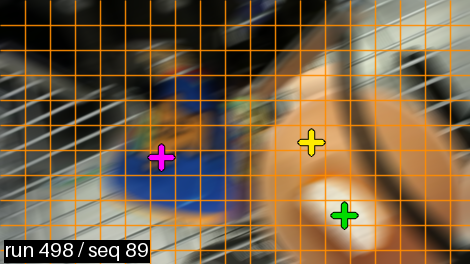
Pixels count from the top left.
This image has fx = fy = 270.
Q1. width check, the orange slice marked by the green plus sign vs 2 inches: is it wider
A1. no

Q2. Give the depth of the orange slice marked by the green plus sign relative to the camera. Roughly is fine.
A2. Seen from the camera, the orange slice marked by the green plus sign lies at a depth of 7 inches.

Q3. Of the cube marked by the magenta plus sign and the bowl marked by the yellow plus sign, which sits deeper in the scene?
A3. Ranking the cube marked by the magenta plus sign and the bowl marked by the yellow plus sign by depth, the farther comes out as the bowl.

